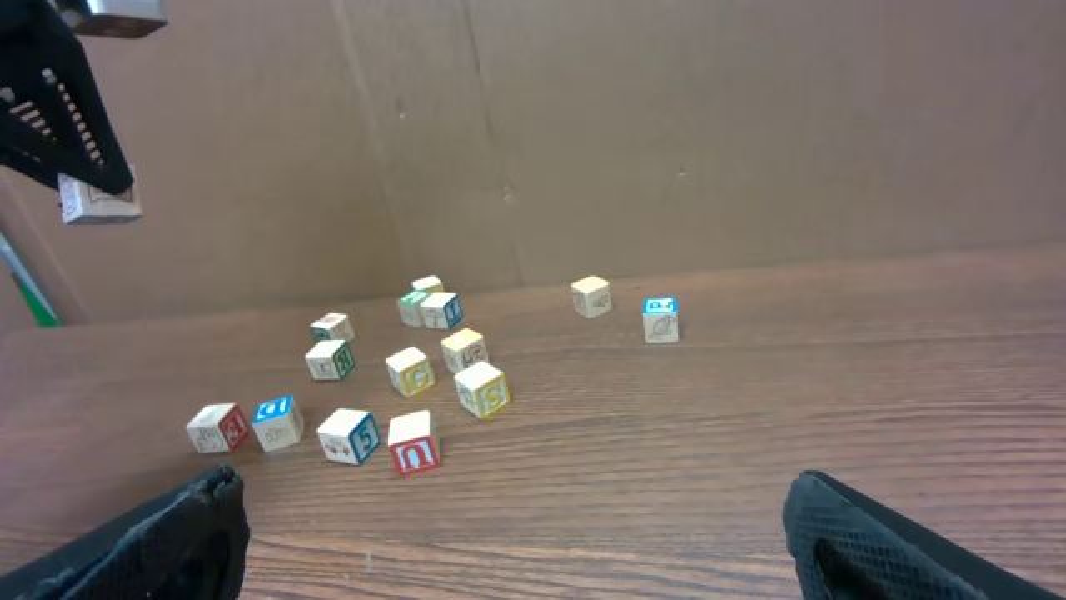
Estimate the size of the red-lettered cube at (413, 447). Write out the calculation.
True span: about 4.1 cm
Edges: (406, 415), (419, 472)
Span in the image = sqrt((419 - 406)^2 + (472 - 415)^2) = 58 px
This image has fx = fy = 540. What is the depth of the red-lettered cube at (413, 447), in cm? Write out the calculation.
Distance from the camera = focal length * true span / span in the image = 540 * 4.1 / 58 = 38.2 cm
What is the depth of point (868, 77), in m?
0.49
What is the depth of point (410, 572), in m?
0.31
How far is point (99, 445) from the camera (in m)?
0.50
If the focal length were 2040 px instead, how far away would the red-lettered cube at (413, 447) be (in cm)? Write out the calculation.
Distance from the camera = focal length * true span / span in the image = 2040 * 4.1 / 58 = 144.2 cm
